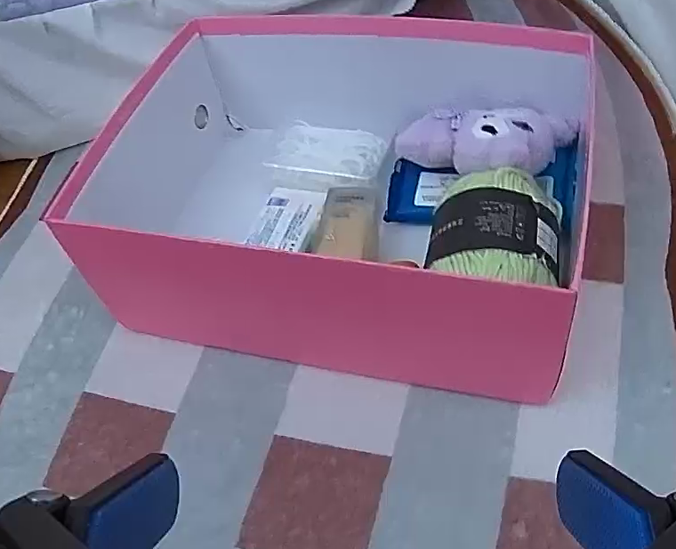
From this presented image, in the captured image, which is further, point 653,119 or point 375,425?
point 653,119

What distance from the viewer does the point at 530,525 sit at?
1.036 feet

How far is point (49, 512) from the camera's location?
83mm

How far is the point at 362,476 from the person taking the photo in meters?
0.348

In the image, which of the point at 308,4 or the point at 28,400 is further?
the point at 308,4

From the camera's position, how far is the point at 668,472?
318mm

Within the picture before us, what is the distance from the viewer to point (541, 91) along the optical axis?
42.4 cm

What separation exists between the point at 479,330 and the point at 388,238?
0.479ft

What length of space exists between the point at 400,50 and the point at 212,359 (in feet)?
0.791

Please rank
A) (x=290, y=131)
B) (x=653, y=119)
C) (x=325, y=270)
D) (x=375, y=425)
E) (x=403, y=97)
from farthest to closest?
(x=290, y=131) → (x=403, y=97) → (x=653, y=119) → (x=375, y=425) → (x=325, y=270)

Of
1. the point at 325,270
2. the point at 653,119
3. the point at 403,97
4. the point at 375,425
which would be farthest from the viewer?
the point at 403,97

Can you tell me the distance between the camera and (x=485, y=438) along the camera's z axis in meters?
0.351

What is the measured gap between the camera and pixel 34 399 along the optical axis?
16.24 inches

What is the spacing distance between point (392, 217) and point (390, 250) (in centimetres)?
2.4

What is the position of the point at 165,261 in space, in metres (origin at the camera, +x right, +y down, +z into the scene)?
(-0.091, -0.008, 0.343)

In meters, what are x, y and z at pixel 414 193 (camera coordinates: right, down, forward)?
(0.051, -0.055, 0.446)

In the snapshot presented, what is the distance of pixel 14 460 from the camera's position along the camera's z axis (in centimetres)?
38.5

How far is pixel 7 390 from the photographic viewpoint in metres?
0.421

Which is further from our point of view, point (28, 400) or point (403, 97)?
point (403, 97)

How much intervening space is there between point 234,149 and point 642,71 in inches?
12.55

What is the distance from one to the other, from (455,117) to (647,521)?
372mm

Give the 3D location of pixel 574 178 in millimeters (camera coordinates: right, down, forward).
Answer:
(156, -65, 416)

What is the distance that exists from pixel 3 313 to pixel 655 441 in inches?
18.17
